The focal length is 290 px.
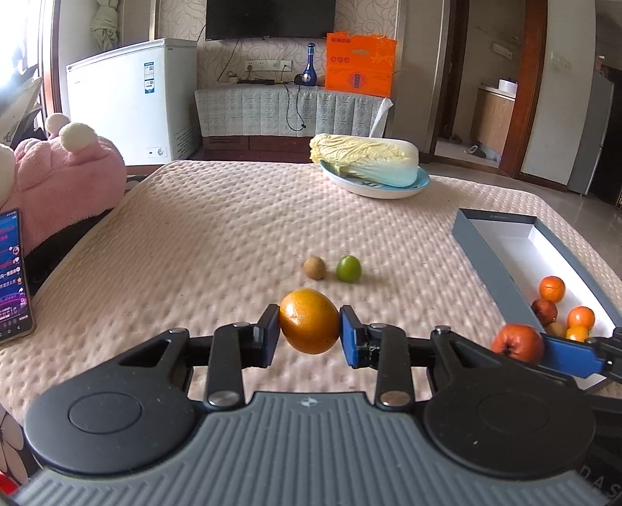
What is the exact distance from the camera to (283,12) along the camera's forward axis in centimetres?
154.6

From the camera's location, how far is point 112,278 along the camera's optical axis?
0.274 metres

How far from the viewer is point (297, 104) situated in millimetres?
1634

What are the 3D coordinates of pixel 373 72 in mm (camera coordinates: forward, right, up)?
(1495, 381, 1029)

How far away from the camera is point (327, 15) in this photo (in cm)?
155.8

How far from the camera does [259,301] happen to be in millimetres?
274

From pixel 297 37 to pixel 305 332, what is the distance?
7.232 feet

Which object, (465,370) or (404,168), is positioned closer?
(465,370)

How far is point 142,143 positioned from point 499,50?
157.75 inches

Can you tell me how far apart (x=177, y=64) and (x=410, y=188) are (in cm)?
172.7

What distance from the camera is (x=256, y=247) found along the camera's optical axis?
347 millimetres

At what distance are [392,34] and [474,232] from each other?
81.61 inches

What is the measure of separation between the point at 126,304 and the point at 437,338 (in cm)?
28.0

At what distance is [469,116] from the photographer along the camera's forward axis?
3.053 m

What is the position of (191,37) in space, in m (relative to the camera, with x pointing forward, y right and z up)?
(1.670, -0.914, 1.581)

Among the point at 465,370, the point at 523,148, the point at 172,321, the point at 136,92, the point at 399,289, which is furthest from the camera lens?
the point at 523,148

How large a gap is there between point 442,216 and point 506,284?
20.4 centimetres

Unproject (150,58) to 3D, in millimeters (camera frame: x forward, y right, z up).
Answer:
(1231, -921, 1068)

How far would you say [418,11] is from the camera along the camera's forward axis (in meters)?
1.513

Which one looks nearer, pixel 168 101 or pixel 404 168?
pixel 404 168

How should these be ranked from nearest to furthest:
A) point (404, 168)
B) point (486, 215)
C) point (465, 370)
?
point (465, 370)
point (486, 215)
point (404, 168)

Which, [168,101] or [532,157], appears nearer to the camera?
[168,101]

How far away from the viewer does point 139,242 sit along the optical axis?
33.5 cm
